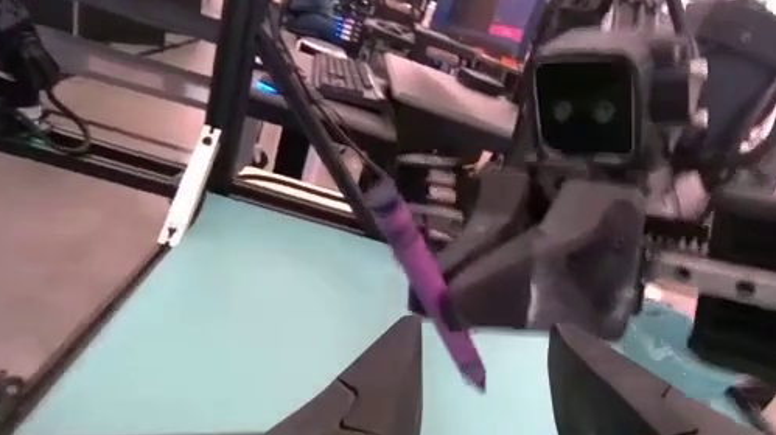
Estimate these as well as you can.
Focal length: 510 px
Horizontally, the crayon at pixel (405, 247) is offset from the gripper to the left.
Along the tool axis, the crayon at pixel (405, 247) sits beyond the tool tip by 31 millimetres.
